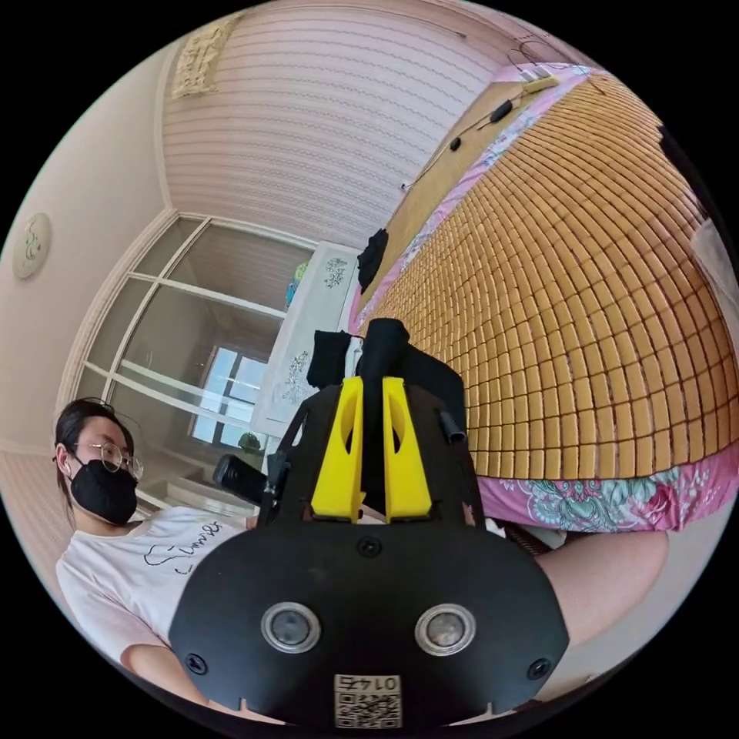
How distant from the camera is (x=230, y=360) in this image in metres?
1.773

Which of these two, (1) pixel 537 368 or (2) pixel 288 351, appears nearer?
(1) pixel 537 368

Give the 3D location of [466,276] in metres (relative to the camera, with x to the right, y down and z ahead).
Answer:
(0.265, -0.284, 0.533)

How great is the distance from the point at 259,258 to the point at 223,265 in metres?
0.411

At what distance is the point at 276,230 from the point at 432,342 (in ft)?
7.857

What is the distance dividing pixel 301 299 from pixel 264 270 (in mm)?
677

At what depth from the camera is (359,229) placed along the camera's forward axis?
193.1 cm

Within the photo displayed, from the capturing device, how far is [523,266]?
1.124ft

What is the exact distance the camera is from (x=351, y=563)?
0.040 m

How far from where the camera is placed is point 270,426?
5.109ft

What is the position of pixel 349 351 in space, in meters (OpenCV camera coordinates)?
(-0.117, -0.140, 1.111)

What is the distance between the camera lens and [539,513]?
22.5 centimetres

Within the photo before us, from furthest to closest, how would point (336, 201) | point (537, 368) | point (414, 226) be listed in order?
point (336, 201) → point (414, 226) → point (537, 368)

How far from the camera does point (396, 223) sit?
148.4 centimetres

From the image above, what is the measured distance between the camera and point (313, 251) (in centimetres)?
216.3

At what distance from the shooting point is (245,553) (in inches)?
1.55

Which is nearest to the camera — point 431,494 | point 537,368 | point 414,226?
point 431,494

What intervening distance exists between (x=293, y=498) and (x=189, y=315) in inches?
96.89

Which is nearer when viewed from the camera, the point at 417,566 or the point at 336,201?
the point at 417,566

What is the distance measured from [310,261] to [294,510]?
2.341 m

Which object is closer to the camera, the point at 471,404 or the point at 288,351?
the point at 471,404

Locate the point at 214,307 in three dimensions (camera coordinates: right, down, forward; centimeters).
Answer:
(-155.5, -69.9, 173.8)

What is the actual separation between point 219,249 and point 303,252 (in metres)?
0.993
